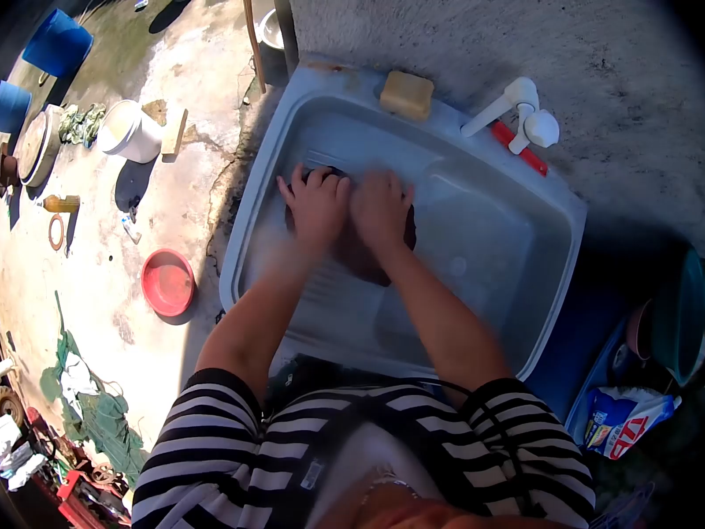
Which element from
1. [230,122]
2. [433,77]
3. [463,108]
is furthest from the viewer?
[230,122]

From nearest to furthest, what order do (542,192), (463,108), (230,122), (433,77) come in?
(433,77) → (463,108) → (542,192) → (230,122)

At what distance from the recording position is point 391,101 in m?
0.41

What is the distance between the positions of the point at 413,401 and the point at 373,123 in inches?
20.62

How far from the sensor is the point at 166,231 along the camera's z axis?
158.0 centimetres

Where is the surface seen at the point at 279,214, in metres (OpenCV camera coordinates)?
(-0.140, -0.097, 0.504)

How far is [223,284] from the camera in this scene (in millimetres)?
480

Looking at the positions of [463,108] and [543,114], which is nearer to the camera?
[543,114]

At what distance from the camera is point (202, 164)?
1.39m

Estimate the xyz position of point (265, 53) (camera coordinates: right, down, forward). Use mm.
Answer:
(-546, -1343, 1269)

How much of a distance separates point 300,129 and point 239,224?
22.8 centimetres

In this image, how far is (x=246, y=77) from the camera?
1308mm

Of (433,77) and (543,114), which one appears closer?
(543,114)

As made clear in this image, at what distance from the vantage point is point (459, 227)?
0.72 m

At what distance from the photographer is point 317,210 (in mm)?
418

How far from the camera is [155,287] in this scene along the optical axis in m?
1.40

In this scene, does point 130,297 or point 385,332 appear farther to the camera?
point 130,297

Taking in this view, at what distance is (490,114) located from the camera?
364 mm

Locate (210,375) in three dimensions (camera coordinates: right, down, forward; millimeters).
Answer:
(-159, 126, 258)

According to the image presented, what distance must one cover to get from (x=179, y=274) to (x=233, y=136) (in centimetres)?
90.9

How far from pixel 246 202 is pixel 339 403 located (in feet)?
1.22

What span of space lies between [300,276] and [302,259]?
0.086ft

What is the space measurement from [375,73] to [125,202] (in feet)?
5.97
